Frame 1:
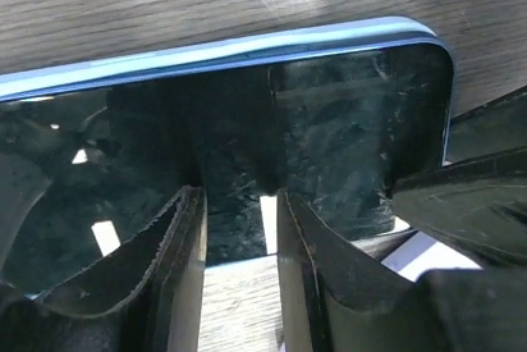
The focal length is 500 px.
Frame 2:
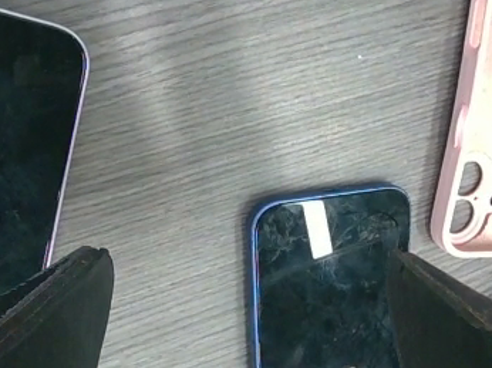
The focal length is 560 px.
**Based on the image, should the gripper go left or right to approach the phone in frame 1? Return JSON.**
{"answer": "left"}

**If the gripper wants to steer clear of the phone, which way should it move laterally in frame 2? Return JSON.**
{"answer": "left"}

